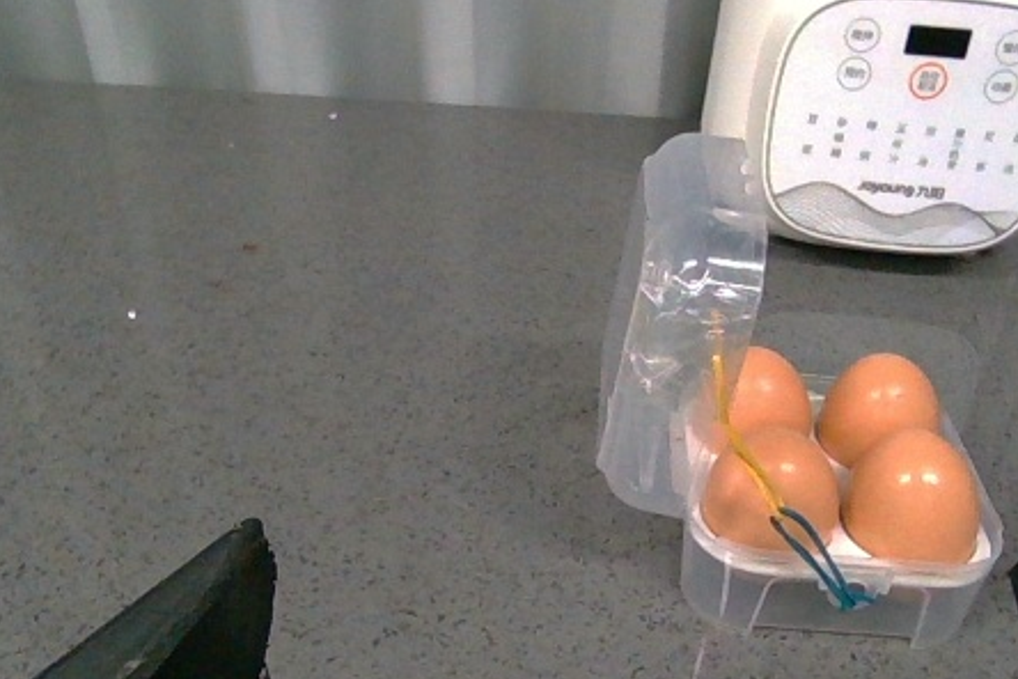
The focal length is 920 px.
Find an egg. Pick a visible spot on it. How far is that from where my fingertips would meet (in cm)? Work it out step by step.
Where the fingertips would meet: pixel (643, 555), depth ≈ 10.2 cm
Egg: pixel (913, 487), depth ≈ 27.6 cm
Ahead = object depth - fingertip depth = 27.6 - 10.2 = 17.4 cm
Right of the fingertips ≈ 9.7 cm
Down from the fingertips ≈ 1.6 cm
Total distance = sqrt(ahead^2 + right^2 + down^2) = sqrt(17.4^2 + 9.7^2 + 1.6^2) = 20.0 cm
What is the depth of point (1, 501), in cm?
33.4
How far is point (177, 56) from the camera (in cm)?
75.0
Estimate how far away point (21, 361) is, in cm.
41.1
